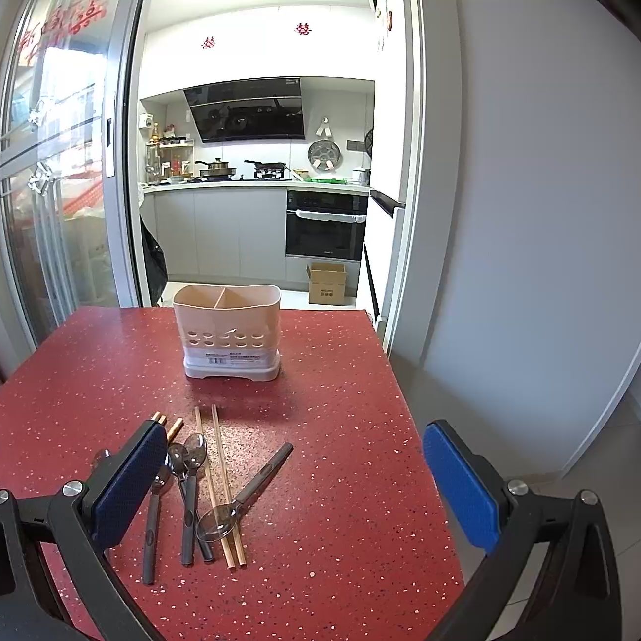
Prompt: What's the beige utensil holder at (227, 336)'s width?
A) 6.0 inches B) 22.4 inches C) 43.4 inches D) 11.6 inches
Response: A

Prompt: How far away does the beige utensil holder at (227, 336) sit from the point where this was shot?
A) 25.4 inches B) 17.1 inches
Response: B

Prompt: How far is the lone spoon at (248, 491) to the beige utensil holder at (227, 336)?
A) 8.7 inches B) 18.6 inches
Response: A

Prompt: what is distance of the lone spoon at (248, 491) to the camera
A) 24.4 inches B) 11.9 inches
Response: B

